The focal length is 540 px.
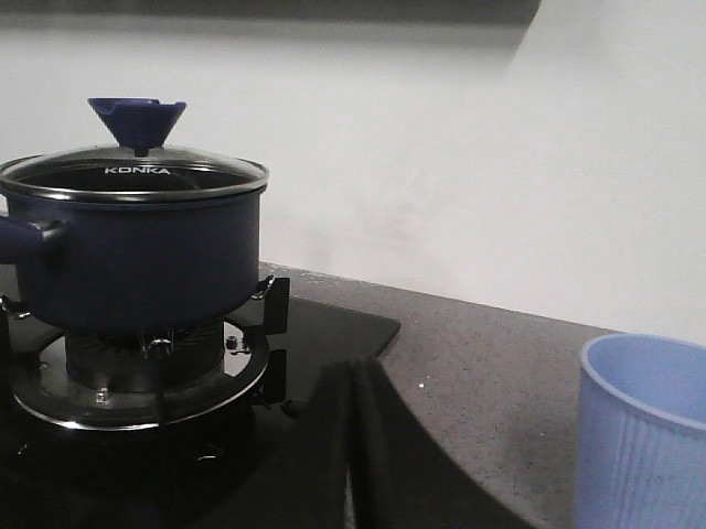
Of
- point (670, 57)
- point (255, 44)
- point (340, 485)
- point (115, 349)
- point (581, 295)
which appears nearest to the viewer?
point (340, 485)

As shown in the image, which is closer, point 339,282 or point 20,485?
point 20,485

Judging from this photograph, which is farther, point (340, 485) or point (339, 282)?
point (339, 282)

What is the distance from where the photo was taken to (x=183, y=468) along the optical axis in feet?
1.010

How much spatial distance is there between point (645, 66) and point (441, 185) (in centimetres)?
20.3

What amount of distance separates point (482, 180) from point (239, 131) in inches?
10.82

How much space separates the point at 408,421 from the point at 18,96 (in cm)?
78.7

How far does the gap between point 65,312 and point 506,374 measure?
0.329m

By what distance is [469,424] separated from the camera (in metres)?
0.377

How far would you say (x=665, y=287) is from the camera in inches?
20.07

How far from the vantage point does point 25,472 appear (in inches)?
11.70

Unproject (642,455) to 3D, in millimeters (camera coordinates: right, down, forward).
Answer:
(115, 80, 216)

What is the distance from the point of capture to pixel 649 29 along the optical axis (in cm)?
46.2

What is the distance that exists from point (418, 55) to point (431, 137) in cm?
7.9

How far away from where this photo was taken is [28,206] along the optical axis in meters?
0.308

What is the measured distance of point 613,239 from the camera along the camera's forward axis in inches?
20.23

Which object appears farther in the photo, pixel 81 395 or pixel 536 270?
pixel 536 270

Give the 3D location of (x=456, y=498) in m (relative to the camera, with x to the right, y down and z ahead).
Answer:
(0.012, 0.028, 0.061)

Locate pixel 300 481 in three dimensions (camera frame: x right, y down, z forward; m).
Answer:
(-0.006, 0.027, 0.063)

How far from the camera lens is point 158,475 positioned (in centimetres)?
30.2

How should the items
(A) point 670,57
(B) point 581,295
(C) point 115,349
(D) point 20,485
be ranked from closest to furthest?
(D) point 20,485
(C) point 115,349
(A) point 670,57
(B) point 581,295

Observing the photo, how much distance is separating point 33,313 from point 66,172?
9.1cm

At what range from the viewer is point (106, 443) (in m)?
0.324
